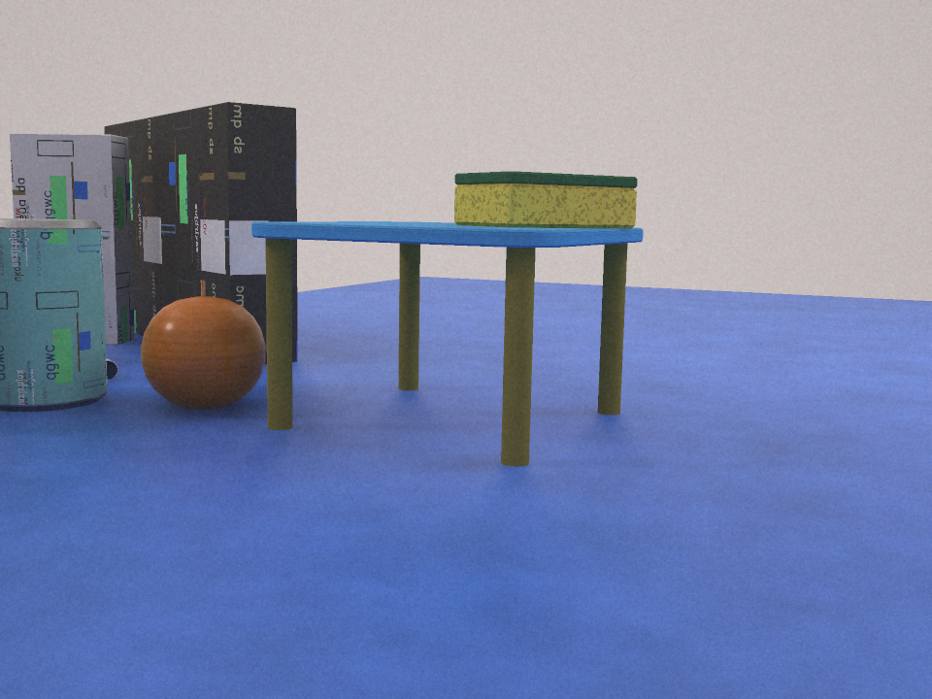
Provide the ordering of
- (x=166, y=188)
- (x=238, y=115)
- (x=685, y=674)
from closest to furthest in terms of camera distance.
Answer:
(x=685, y=674)
(x=238, y=115)
(x=166, y=188)

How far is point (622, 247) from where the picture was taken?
56.1cm

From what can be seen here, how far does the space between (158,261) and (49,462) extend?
41.3cm

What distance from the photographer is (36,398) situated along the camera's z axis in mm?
549

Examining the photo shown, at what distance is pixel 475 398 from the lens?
61.8 cm

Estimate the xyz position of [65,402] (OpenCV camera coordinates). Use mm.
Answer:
(-234, 31, 557)

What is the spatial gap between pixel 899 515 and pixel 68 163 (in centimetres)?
69.3

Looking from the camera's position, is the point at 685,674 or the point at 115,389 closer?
the point at 685,674

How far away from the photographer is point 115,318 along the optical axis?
0.818m

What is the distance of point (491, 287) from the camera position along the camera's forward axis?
1517 millimetres

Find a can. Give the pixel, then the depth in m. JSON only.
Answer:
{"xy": [51, 315], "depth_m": 0.546}

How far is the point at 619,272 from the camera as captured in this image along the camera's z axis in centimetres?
56.3

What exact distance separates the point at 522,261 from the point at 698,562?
0.546ft

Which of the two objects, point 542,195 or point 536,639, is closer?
point 536,639

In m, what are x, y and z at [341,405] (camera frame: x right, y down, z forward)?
(-0.077, 0.034, 0.588)

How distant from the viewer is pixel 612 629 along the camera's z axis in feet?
0.913

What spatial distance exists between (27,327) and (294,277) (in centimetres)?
23.4

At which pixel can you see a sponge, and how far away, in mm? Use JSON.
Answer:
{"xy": [545, 200], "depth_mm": 489}

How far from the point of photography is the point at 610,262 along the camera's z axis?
22.15 inches
